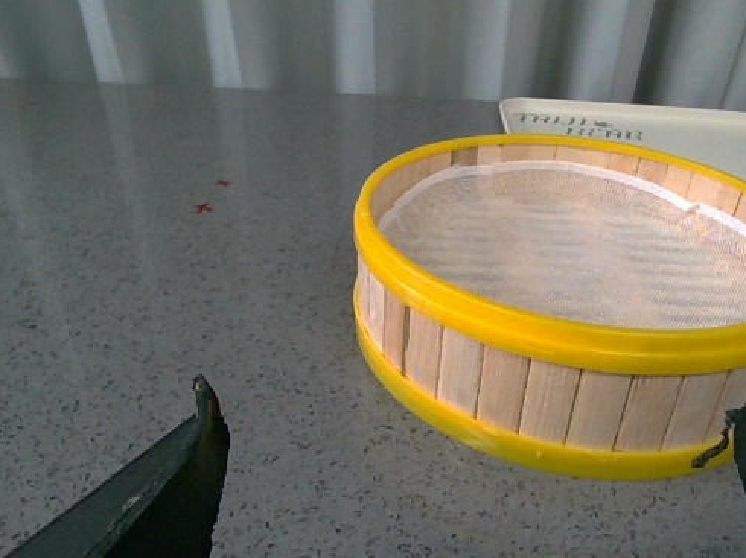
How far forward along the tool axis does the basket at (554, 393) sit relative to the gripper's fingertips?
That'd be 9.4 centimeters.
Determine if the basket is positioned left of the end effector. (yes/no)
no
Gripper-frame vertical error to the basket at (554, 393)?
It's 6.8 centimeters down.
